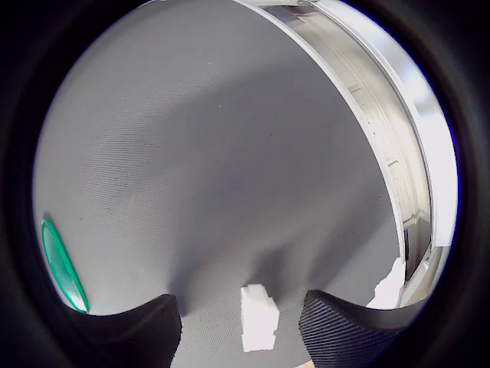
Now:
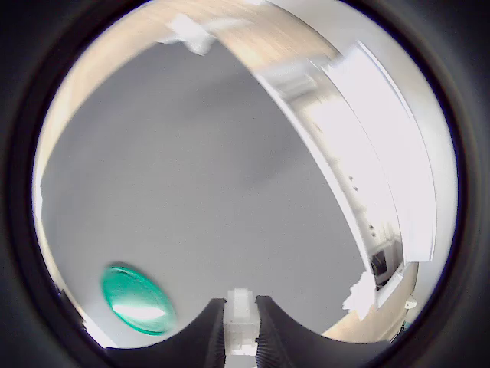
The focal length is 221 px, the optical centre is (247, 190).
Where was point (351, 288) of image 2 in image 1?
[376, 288]
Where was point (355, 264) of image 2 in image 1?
[387, 244]
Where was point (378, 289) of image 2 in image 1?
[404, 286]
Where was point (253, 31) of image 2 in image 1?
out of view
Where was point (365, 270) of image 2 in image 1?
[398, 256]
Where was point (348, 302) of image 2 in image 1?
hidden
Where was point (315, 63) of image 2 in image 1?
out of view
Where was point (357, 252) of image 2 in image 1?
[390, 222]
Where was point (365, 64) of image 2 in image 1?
out of view
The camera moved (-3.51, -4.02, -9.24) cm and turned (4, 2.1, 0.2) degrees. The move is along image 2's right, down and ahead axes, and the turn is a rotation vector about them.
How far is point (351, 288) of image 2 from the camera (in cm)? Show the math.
Match in image 1: (376, 288)
Lens distortion: too large to triangulate
Depth by eye ≈ 18.7 cm
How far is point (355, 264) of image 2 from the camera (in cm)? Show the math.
Match in image 1: (387, 244)
Lens distortion: too large to triangulate
Depth by eye ≈ 18.7 cm
